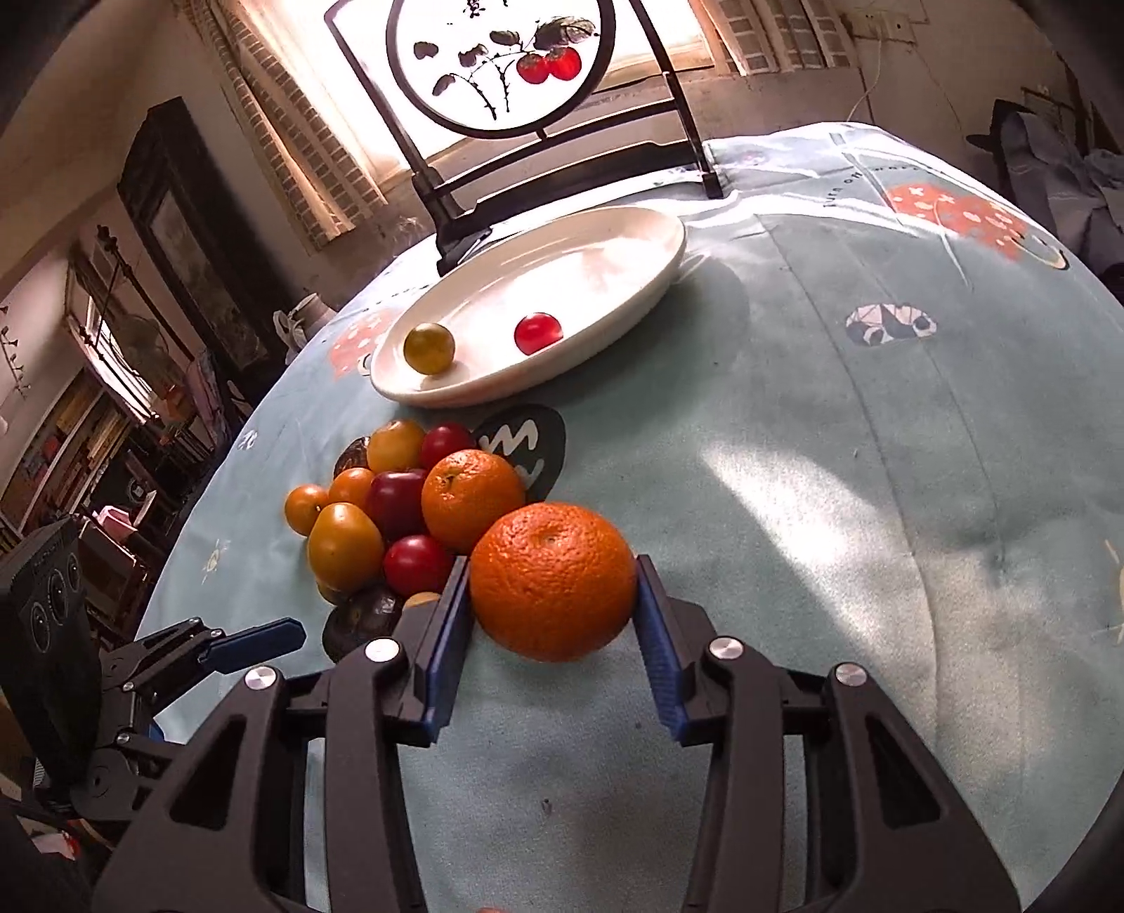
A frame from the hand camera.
What's the depth of the dark wrinkled fruit at (369, 616) in this frame, in centimeters? approximately 16.1 centimeters
In the real world, how wide is the big orange at (552, 572), in centimeters? approximately 4.1 centimeters
How far away does the white oval plate sit from the point where this was shot, in centimeters? approximately 32.1 centimeters
